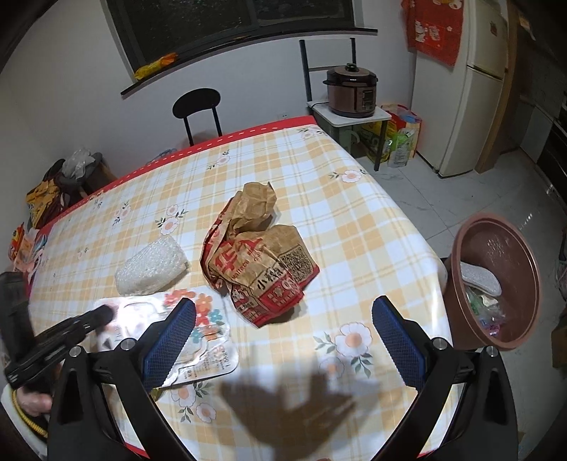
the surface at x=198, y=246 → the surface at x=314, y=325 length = 20 cm
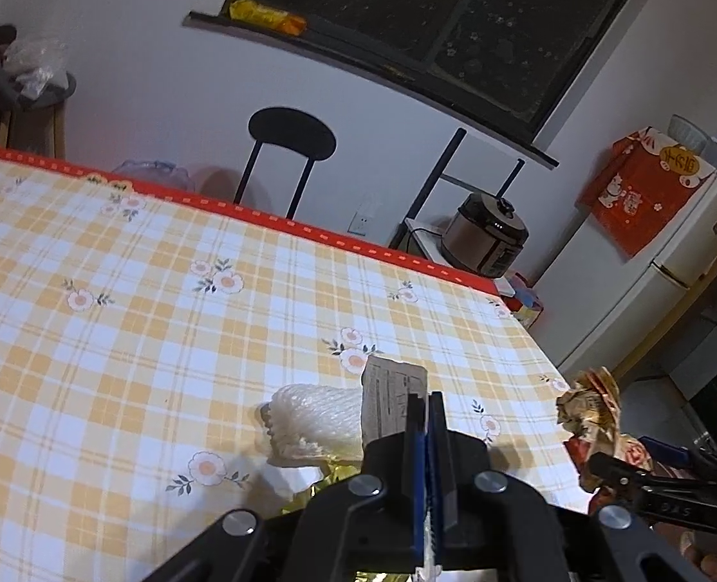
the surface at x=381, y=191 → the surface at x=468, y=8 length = 81 cm
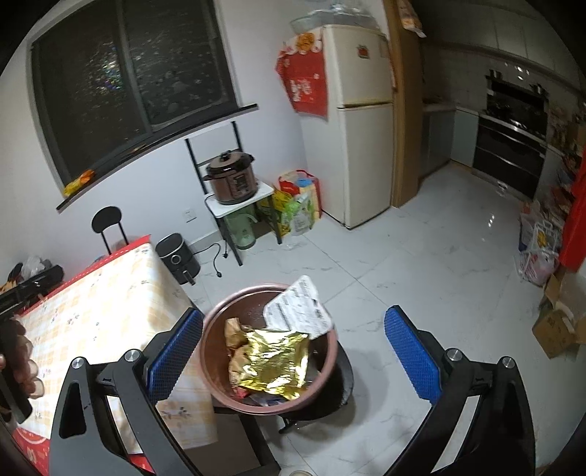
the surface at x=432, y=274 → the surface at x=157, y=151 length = 188 cm
